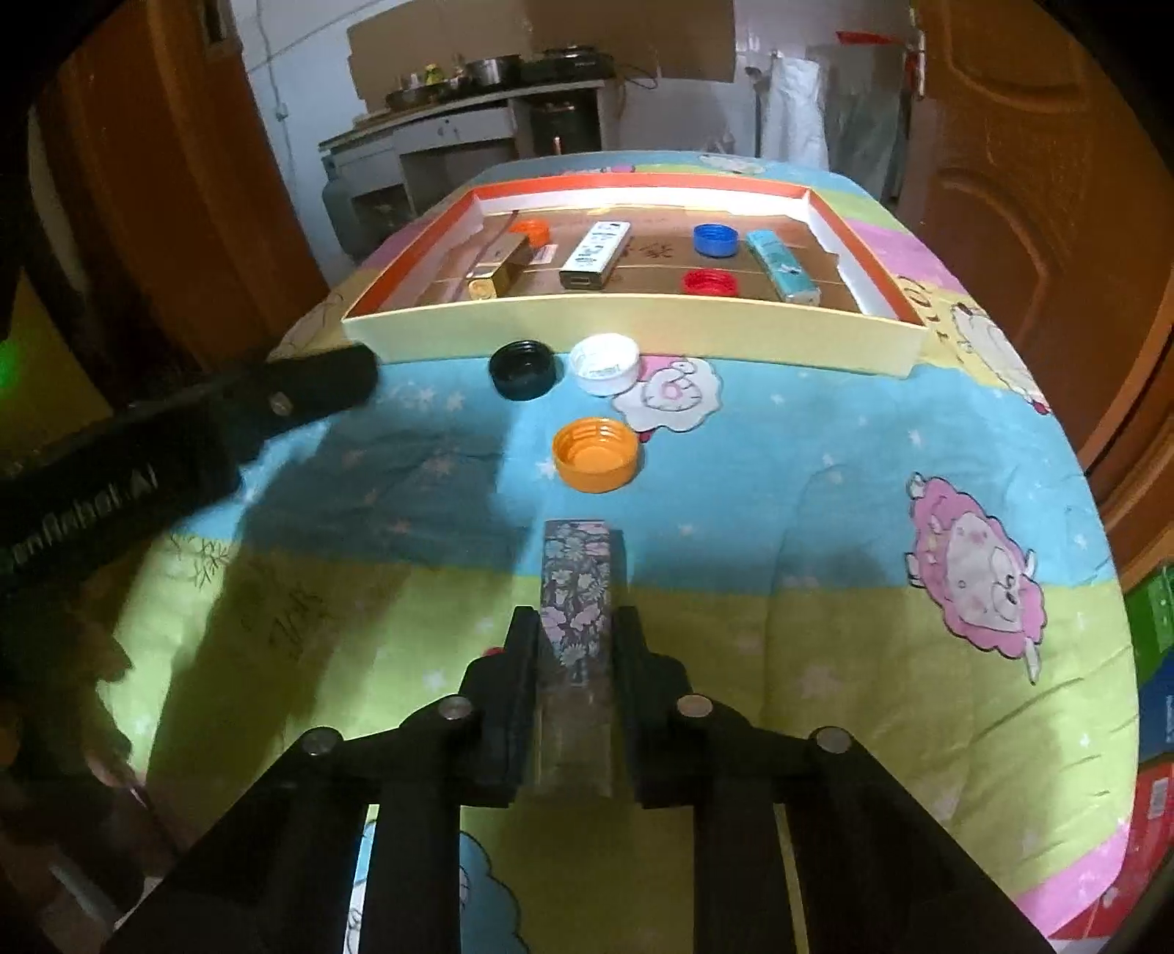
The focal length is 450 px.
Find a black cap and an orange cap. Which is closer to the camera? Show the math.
Black cap: at (523, 365), depth ~ 19.2 cm
Orange cap: at (596, 452), depth ~ 16.7 cm
Compare the depths: 16.7 < 19.2
Answer: orange cap
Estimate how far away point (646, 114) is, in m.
1.387
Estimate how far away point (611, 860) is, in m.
0.093
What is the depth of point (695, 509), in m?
0.153
